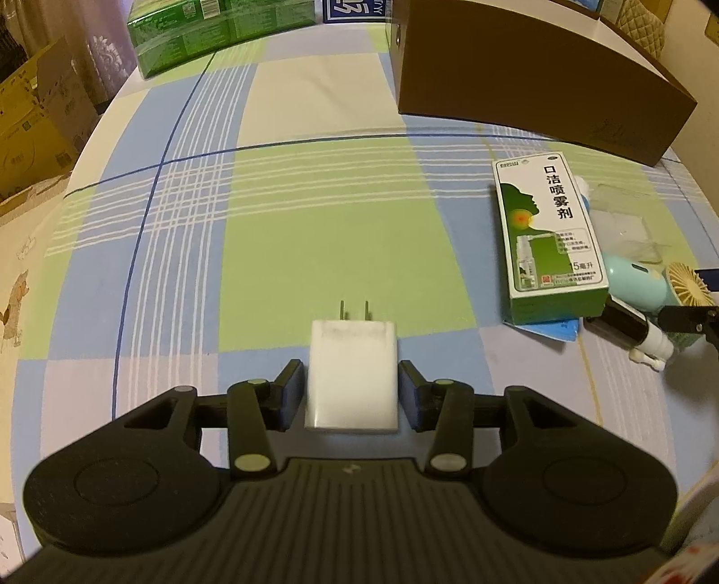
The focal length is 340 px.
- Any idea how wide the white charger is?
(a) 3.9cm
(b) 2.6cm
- a
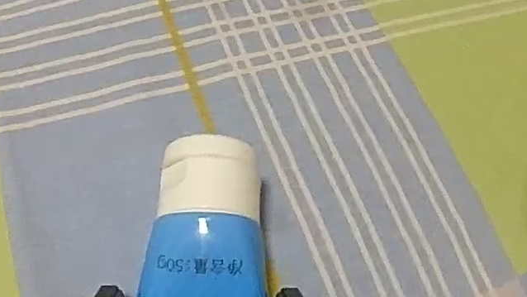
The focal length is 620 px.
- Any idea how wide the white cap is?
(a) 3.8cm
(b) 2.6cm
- b
